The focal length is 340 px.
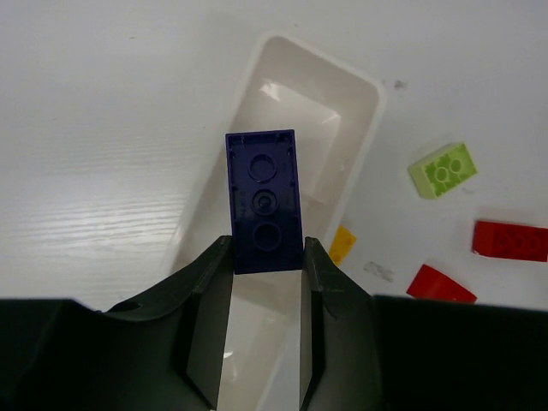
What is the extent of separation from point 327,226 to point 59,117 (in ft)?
0.706

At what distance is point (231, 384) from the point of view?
75 millimetres

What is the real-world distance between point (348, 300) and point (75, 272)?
0.816ft

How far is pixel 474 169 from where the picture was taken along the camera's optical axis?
0.955 feet

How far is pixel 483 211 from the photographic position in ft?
1.047

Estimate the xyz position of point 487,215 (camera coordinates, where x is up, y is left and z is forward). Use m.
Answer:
(-0.006, -0.205, 0.320)

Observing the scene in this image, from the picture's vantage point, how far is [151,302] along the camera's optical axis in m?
0.074

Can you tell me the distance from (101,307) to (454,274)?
343 mm

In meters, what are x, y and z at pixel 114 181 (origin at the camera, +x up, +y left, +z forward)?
(0.021, 0.124, 0.260)

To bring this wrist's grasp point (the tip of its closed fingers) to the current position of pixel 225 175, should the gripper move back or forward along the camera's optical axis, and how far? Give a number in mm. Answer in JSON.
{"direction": "forward", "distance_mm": 113}

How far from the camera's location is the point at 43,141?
0.250 meters

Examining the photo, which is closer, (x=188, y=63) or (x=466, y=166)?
(x=188, y=63)

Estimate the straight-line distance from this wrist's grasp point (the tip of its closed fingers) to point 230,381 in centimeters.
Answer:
7.9

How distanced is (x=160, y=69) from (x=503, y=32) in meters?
0.315

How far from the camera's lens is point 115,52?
25.6cm

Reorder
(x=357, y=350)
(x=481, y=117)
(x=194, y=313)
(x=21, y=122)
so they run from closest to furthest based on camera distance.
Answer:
1. (x=357, y=350)
2. (x=194, y=313)
3. (x=21, y=122)
4. (x=481, y=117)

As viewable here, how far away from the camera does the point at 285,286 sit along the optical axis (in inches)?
3.55

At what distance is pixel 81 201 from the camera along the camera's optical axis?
257 mm

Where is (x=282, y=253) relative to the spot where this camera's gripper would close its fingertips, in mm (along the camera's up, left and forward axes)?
(-4, -10, 2)

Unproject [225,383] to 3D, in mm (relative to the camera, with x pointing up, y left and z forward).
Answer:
(-37, 10, 71)

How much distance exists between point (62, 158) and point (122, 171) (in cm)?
4.5

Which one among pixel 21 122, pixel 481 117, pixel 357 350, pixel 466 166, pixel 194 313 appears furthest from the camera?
pixel 481 117

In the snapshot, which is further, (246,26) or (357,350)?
(246,26)

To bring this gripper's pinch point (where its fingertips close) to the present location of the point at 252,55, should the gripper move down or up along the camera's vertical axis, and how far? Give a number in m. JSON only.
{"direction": "up", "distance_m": 0.115}

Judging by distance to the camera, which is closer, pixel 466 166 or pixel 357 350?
pixel 357 350

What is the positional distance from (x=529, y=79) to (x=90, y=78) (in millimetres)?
394

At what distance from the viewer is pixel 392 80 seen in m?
0.297
